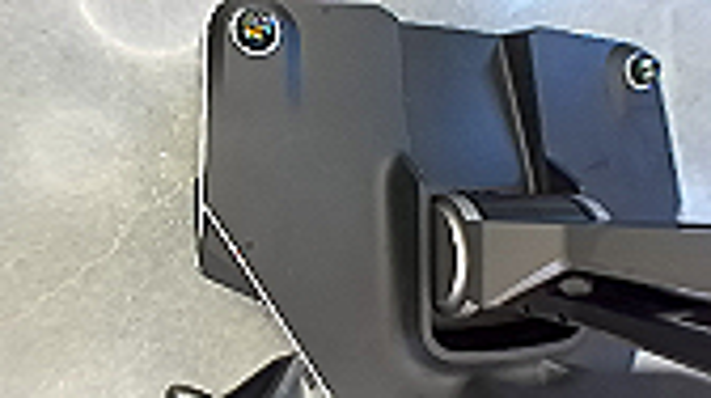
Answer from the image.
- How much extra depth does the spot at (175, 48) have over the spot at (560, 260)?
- 15.1 inches
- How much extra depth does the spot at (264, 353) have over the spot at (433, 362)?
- 11.4 inches
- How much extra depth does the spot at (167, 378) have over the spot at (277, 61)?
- 9.5 inches
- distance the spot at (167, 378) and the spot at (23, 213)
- 14.3 inches
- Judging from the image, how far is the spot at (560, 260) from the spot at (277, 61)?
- 13.3 inches
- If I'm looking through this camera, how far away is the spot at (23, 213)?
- 24.7 inches
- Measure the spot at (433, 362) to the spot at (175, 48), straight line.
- 25.7 inches
